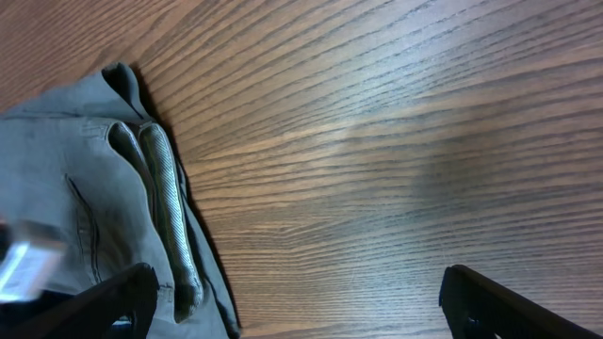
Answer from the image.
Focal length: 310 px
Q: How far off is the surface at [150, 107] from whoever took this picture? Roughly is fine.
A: 11 in
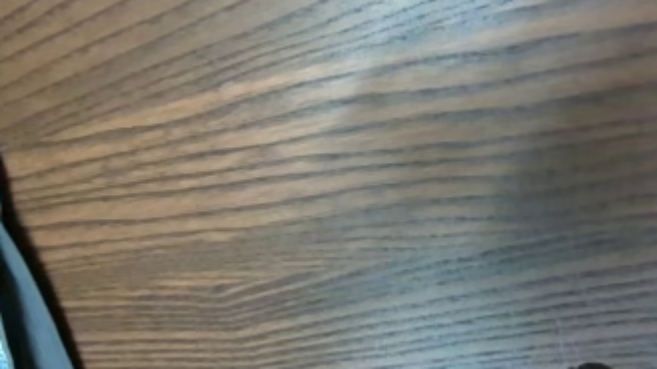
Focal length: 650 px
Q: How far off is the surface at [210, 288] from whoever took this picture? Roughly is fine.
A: 10 in
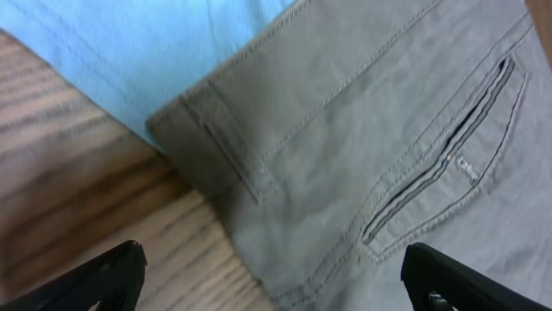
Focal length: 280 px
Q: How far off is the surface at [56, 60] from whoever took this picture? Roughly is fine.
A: 4 in
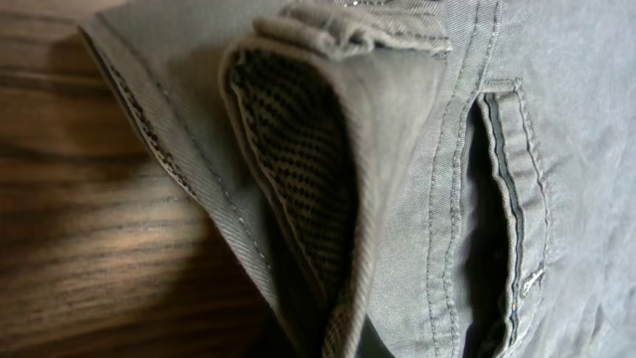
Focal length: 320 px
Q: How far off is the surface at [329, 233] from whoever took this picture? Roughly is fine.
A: 3 in
